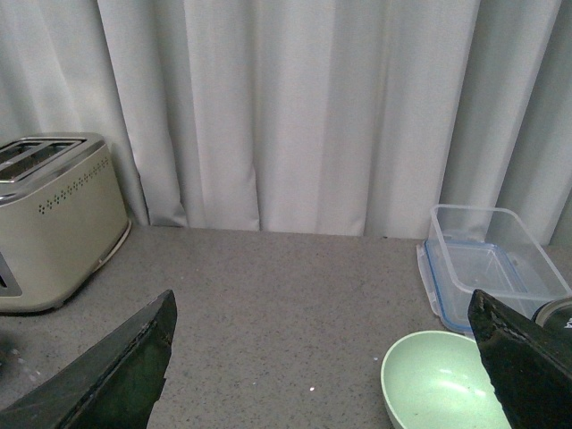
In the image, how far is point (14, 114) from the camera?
0.60m

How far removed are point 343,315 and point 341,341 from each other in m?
0.04

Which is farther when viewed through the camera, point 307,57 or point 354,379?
point 307,57

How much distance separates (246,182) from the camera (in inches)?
24.24

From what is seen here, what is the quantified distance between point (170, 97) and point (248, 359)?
1.383 feet

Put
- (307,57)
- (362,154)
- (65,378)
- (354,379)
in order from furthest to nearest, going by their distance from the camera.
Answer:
(362,154) > (307,57) > (354,379) > (65,378)

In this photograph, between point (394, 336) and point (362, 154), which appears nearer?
point (394, 336)

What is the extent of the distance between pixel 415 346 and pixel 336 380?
0.309ft

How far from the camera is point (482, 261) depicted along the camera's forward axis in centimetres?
58.3

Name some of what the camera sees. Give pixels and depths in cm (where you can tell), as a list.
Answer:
- clear plastic container [487, 263]
- green bowl [442, 387]: 37.7 cm

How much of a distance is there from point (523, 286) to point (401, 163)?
0.827 ft

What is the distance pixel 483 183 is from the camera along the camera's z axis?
58.4 cm

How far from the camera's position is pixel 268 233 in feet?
2.15

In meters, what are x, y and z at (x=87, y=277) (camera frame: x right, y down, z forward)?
(-0.304, 0.090, 0.539)

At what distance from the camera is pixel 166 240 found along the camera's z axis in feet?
2.10

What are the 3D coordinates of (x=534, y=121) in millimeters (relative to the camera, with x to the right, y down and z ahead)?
(387, -153, 551)

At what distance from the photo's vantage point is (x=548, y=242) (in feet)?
2.07

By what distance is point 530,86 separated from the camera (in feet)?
1.64
